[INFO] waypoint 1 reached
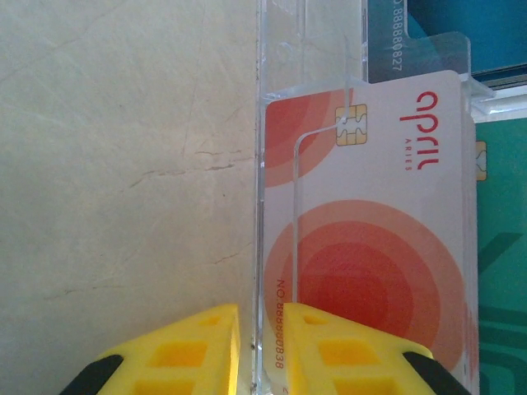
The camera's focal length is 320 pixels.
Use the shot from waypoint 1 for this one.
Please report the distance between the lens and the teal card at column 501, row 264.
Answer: Estimated at 9.6cm.
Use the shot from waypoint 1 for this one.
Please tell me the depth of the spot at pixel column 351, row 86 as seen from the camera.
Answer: About 9.4cm.
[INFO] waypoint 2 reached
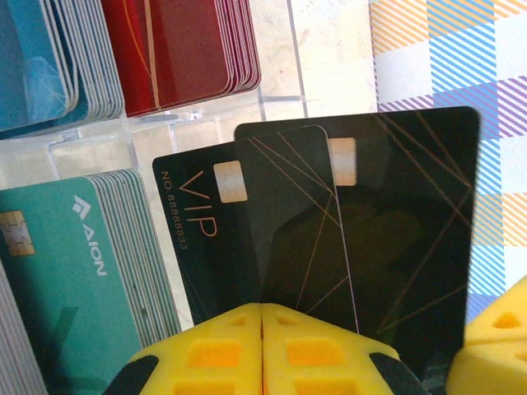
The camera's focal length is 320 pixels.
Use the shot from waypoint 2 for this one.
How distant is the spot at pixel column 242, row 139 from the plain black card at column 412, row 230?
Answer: Approximately 4.4cm.
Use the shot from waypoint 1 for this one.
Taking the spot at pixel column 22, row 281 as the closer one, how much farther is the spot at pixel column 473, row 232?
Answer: The spot at pixel column 473, row 232 sits 2.0cm further back.
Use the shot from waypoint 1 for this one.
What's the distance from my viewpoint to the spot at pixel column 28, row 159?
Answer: 6.7cm, roughly.
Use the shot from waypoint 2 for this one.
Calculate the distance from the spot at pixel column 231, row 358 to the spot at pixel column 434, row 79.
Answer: That's roughly 59.7cm.
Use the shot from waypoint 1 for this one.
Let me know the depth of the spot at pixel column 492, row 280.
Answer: Depth: 9.8cm.
